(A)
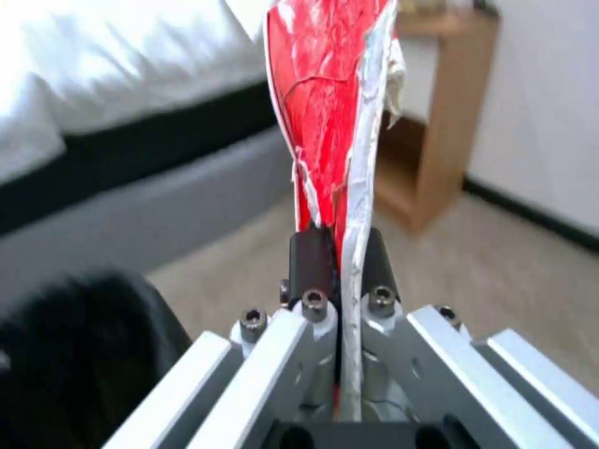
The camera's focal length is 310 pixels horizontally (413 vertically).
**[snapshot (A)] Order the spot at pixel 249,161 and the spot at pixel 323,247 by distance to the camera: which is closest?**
The spot at pixel 323,247

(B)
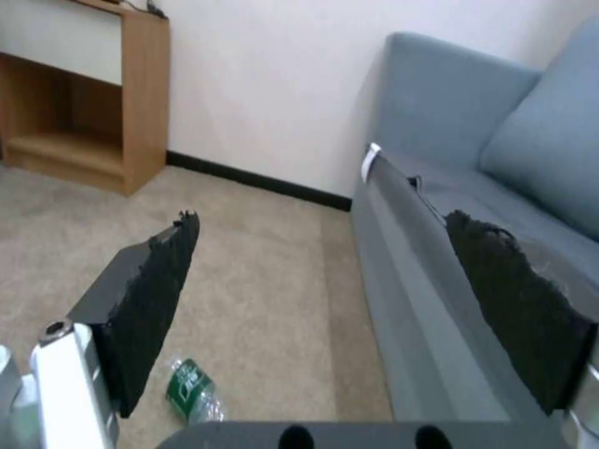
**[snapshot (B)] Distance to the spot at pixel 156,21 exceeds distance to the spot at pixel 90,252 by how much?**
About 281 mm

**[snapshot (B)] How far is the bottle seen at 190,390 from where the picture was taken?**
About 479 mm

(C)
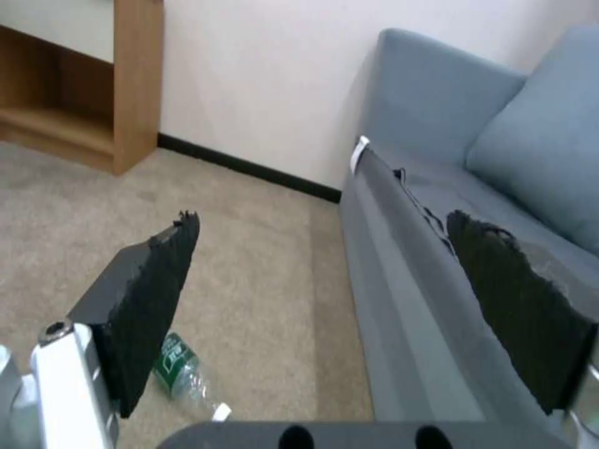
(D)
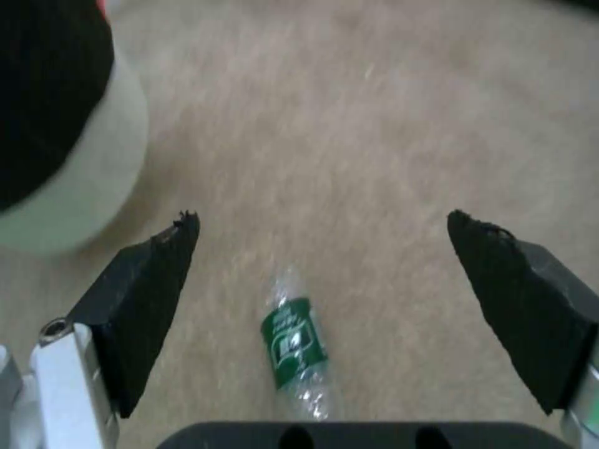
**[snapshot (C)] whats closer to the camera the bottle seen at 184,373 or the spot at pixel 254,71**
The bottle seen at 184,373

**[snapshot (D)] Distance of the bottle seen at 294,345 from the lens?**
About 288 mm

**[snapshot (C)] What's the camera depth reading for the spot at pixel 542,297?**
About 80 mm

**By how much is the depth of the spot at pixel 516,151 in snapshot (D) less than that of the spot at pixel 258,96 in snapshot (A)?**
366 mm

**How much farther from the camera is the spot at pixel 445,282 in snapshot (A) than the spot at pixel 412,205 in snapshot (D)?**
400 mm

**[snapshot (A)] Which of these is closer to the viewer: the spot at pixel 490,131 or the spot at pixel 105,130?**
The spot at pixel 105,130

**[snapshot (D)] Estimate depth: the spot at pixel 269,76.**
About 581 mm

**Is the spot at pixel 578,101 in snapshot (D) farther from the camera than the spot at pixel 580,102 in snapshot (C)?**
Nope

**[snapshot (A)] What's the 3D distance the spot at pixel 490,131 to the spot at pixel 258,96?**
About 732 mm

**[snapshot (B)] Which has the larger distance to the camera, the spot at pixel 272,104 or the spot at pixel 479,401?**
The spot at pixel 272,104

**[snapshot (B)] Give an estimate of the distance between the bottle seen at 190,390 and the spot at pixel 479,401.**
About 404 mm

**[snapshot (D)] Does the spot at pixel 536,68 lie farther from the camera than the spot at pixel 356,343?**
Yep

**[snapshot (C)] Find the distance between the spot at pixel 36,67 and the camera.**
About 1080 mm

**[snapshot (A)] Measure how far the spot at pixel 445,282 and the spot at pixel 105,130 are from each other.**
About 887 mm

